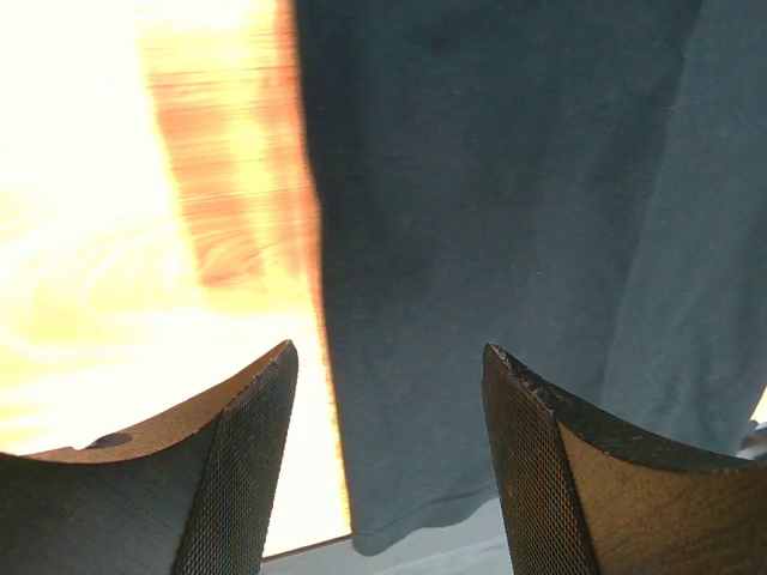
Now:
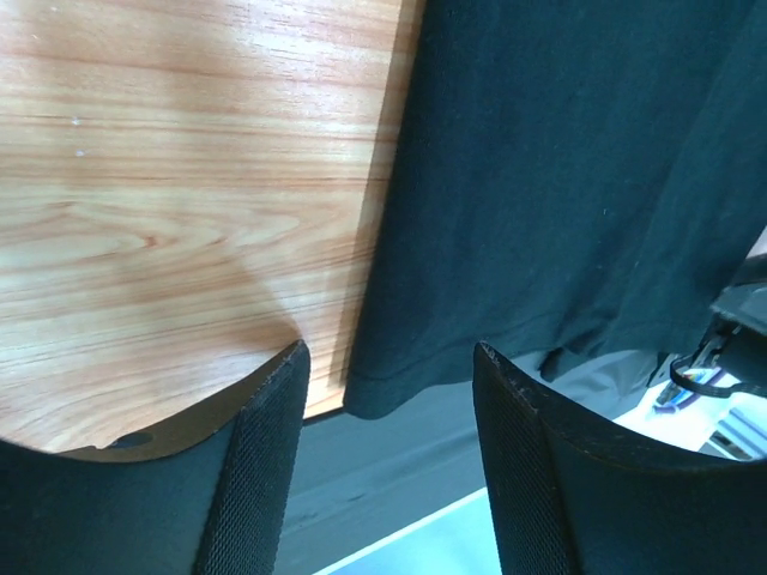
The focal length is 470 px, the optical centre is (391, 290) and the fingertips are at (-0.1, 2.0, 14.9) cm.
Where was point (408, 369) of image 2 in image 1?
[389, 525]
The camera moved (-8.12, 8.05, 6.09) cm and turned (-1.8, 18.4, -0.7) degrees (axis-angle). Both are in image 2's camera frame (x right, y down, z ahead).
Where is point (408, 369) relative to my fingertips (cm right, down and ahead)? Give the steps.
In image 1: (389, 525)
Lens distortion: small
Without the rotation = (389, 525) rotated by (1.8, -18.4, 0.7) degrees = (231, 518)
Parallax in x = 231 − 408 = -177 px
Pixels from centre = 231 − 391 = -160 px
Depth = (focal length × move right − pixels from centre × move ahead) / parallax = (470 × (-8.12) − (-160) × 6.09) / (-177) = (-3816.4 − (-974.4)) / (-177) = -2842 / (-177) = 16.1 cm
Right of the camera = (x − centre x) × depth / focal length = (408 − 391) × 16.1 / 470 = 0.6 cm
Down from the camera = (y − centre y) × depth / focal length = (369 − 290) × 16.1 / 470 = 2.7 cm
From the fingertips = (right, down, depth) − fingertips = (0.6, 2.7, 16.1) − (-0.1, 2.0, 14.9) = (0.7, 0.7, 1.2) cm
Would the fingertips close on that exact spot? maybe
